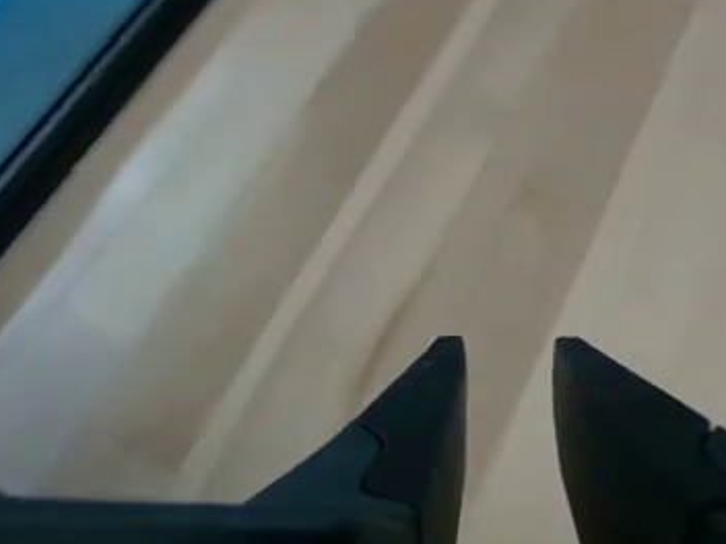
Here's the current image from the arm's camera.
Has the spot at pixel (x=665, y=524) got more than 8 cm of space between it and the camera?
no
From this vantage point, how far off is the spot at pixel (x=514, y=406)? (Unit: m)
0.192
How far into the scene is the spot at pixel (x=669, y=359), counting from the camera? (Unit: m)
0.183
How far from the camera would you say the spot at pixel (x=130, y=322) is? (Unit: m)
0.261
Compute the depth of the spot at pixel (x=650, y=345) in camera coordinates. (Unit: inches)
7.4
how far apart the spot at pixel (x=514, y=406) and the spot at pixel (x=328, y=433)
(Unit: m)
0.058
